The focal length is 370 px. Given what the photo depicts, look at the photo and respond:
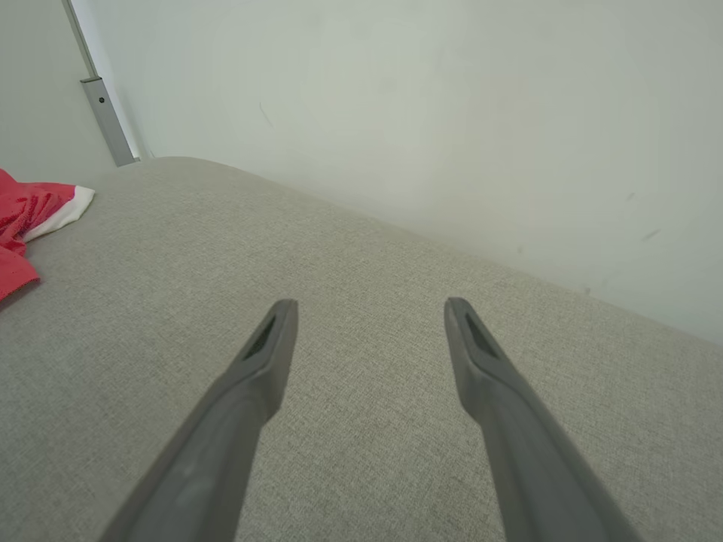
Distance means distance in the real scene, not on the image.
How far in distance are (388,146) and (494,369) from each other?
0.447 m

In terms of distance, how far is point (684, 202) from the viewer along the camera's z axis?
0.317m

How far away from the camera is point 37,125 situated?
78.1 centimetres

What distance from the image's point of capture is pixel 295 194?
0.414 m

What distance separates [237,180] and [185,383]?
0.957ft

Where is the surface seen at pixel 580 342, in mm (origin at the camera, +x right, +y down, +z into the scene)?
(145, 47, 235)

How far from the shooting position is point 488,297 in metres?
0.268

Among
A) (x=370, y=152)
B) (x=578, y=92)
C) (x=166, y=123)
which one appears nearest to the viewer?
(x=578, y=92)

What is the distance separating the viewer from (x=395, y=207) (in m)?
0.532

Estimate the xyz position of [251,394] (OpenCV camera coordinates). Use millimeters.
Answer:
(-23, 25, 77)

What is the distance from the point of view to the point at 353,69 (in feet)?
1.514

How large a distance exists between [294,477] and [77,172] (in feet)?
3.263

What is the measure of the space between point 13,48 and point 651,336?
1.100 metres

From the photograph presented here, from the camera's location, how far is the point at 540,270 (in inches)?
17.40

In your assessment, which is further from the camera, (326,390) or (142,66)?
(142,66)

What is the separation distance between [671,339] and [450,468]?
196 mm

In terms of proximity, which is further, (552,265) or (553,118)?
(552,265)

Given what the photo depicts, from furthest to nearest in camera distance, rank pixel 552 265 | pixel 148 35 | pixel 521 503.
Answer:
pixel 148 35, pixel 552 265, pixel 521 503

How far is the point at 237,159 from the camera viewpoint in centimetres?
71.1

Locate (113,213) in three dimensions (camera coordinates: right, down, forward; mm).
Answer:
(-243, -56, 371)

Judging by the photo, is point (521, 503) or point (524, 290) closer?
point (521, 503)

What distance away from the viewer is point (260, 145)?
64.9 centimetres

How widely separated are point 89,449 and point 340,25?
1.565 ft
